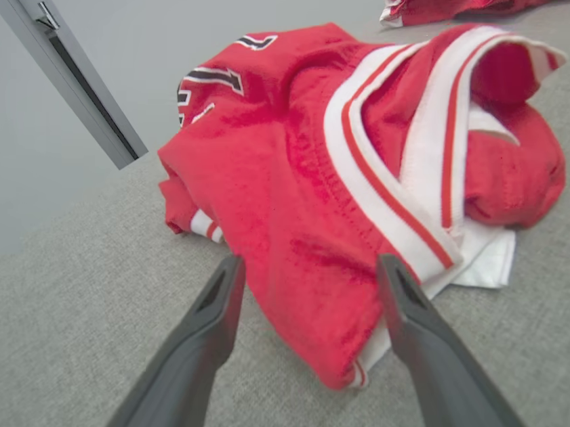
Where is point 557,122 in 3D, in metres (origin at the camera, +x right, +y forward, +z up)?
(0.161, 0.182, 0.055)

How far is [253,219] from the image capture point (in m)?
0.128

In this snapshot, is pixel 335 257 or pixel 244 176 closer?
pixel 335 257

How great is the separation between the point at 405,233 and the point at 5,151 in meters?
0.618

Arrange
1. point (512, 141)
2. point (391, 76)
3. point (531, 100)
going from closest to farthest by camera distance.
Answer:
point (512, 141), point (391, 76), point (531, 100)

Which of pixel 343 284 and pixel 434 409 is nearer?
pixel 434 409

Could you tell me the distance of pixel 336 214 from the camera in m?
0.115

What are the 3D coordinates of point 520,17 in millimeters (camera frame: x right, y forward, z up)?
(233, 312, 196)

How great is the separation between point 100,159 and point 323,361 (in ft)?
2.039

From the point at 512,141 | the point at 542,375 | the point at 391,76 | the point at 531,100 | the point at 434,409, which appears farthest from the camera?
the point at 531,100

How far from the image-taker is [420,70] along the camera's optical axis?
13.4 centimetres

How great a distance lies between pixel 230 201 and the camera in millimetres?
135

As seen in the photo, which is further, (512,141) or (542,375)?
(512,141)

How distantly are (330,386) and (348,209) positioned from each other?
0.189 ft

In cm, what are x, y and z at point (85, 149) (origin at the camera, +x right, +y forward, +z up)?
(-32.7, 58.5, 10.4)

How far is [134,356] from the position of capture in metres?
0.143

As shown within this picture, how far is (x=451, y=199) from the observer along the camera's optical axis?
0.373 feet

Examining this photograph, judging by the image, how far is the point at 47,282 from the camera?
8.15 inches

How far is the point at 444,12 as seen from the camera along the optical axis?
333 mm

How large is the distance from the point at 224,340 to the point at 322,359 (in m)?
0.030

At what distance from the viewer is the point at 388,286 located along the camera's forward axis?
89 millimetres

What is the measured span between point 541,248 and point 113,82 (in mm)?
619

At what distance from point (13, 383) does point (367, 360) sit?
6.31 inches
